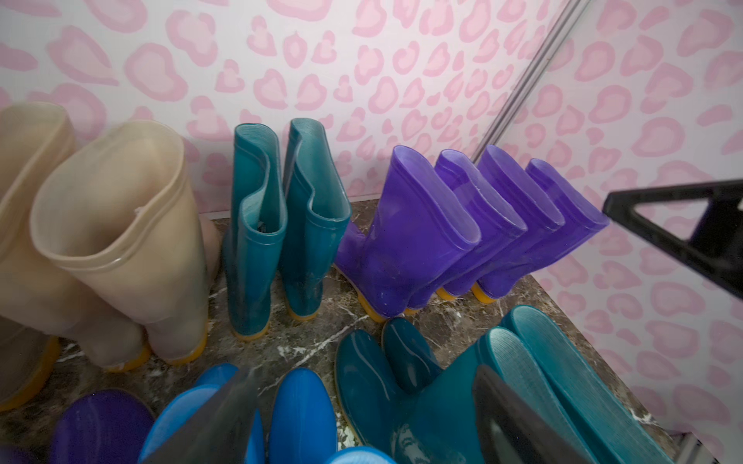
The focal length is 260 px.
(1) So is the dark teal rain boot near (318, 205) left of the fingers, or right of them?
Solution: Left
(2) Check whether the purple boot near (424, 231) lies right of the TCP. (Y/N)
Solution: Y
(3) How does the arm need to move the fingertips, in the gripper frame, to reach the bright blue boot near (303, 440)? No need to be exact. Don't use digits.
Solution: Left by seven centimetres, down by twenty-five centimetres and forward by ten centimetres
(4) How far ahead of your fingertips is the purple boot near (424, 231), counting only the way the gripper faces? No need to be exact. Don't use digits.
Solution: Twenty-three centimetres
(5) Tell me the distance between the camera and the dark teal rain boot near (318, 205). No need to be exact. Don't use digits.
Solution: Twenty-five centimetres
